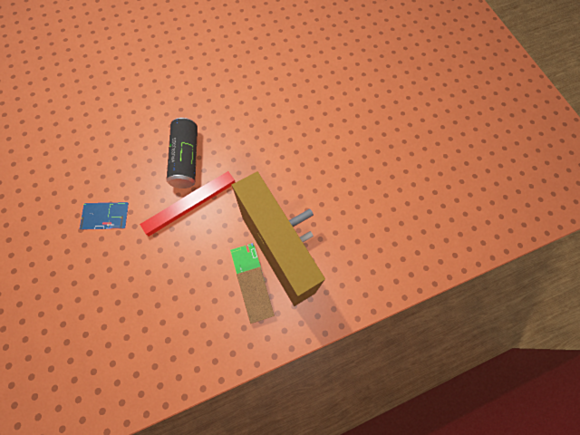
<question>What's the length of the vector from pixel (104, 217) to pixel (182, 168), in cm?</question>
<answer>18</answer>
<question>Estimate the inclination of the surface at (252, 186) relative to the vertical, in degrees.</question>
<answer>90</answer>
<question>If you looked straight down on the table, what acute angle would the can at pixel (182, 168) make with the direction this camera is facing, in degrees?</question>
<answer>6</answer>
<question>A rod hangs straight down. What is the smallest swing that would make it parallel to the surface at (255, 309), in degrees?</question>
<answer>81</answer>
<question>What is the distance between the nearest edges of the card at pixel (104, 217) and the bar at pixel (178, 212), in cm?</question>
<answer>3</answer>
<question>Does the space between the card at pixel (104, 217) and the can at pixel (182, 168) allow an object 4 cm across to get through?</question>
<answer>yes</answer>
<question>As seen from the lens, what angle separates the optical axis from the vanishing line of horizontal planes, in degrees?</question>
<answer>70</answer>
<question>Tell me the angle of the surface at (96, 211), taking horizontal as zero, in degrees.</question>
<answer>0</answer>
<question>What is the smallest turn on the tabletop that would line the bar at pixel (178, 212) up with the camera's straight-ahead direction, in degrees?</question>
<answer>51</answer>
